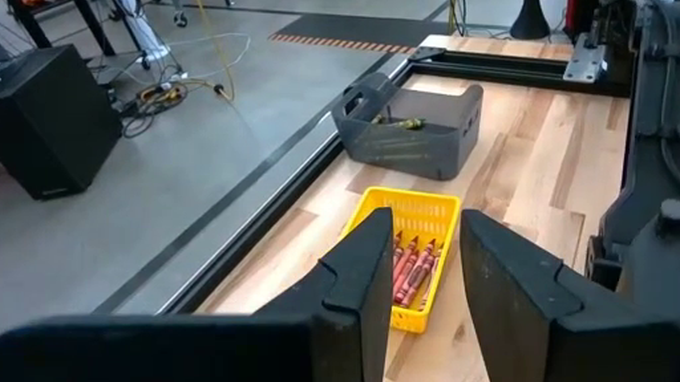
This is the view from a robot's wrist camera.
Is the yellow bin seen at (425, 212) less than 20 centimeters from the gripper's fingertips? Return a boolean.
false
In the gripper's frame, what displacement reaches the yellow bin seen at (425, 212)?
3.1 centimeters right / 18.2 centimeters down / 35.2 centimeters forward
